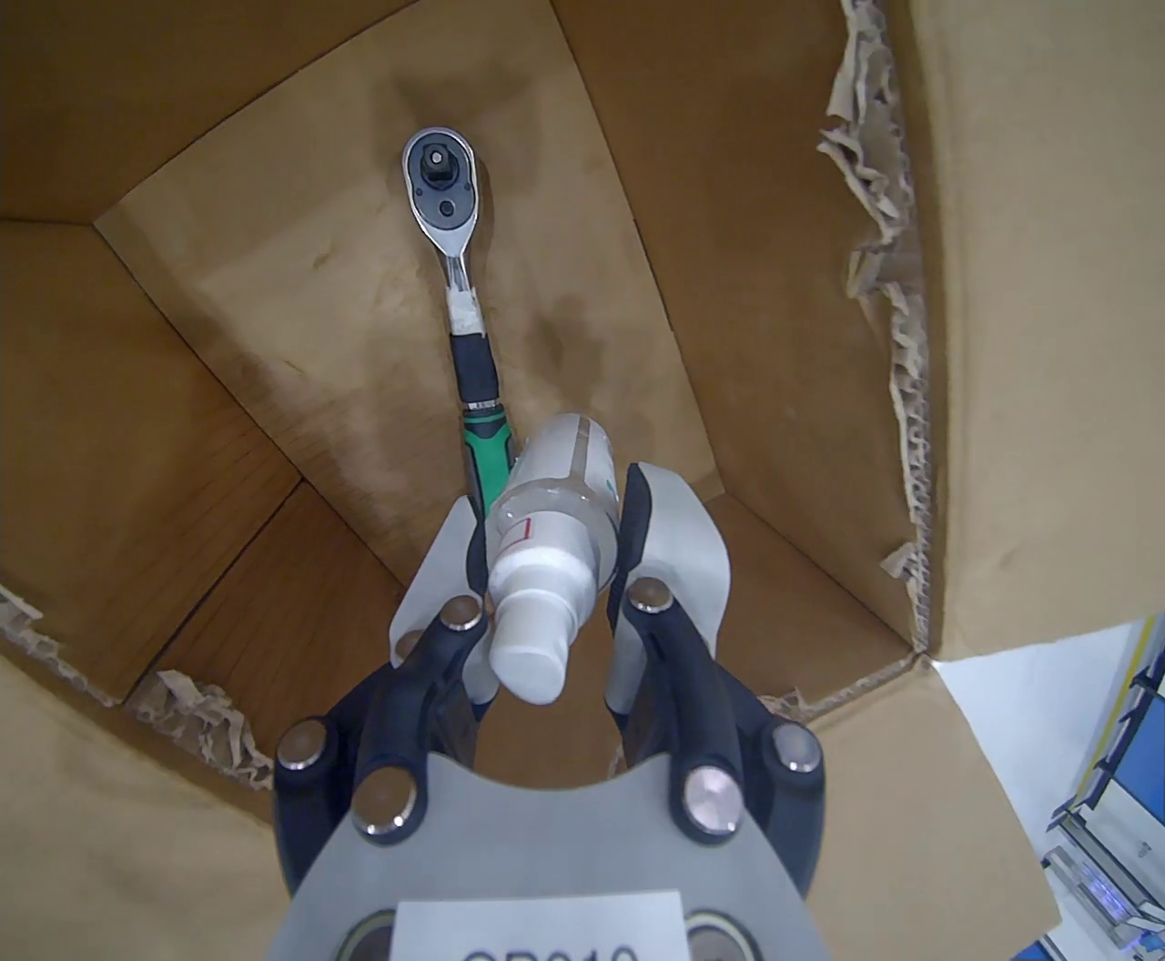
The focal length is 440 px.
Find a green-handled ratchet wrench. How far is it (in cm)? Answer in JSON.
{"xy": [439, 161], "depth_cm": 17.7}
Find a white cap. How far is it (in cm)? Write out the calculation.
Position in the image: (535, 625)
Endpoints: (519, 697), (542, 591)
Size in the image = √((542 − 519)² + (697 − 591)²) = 108 px
Real size ≈ 2.0 cm
Depth = focal length × real size / size in the image = 440 × 2.0 / 108 = 8.1 cm
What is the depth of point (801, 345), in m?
0.136
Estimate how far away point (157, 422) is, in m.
0.171
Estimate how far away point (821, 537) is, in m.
0.196
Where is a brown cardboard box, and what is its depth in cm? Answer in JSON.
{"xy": [228, 471], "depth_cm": 19.5}
